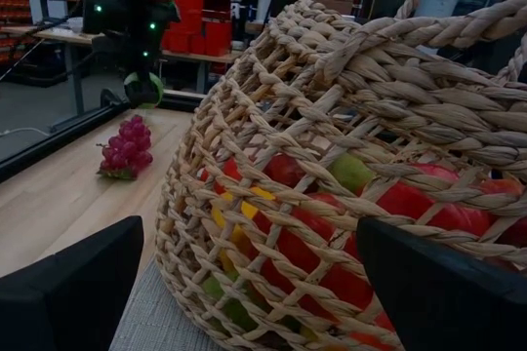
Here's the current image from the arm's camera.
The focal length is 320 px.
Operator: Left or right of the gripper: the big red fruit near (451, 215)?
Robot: Right, that's it.
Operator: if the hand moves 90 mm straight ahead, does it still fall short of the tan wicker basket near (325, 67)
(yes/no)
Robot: No
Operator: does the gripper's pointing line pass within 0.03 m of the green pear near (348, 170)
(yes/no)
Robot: No
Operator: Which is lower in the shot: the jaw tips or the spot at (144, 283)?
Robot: In the shot, the spot at (144, 283) appears lower than the jaw tips.
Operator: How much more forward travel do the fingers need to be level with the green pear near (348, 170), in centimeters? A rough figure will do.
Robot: Something like 4 cm.
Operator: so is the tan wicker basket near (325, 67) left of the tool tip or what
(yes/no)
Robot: No
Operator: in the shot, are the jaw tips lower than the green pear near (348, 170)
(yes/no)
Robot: Yes.
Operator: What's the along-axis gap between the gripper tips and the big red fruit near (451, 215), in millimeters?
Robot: 15 mm more.
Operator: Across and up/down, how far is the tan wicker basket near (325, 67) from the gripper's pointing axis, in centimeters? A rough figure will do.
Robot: You'd move 3 cm to the right and 5 cm up.
